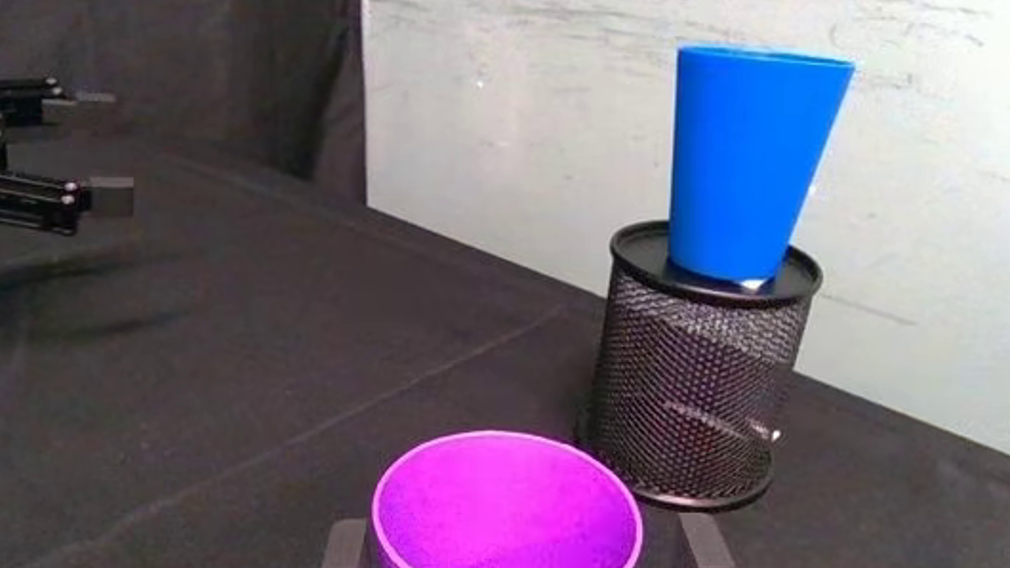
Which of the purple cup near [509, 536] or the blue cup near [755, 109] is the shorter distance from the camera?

The purple cup is in front.

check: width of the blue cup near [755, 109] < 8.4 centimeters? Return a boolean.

True

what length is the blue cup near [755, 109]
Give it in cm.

That's around 8.4 centimeters.

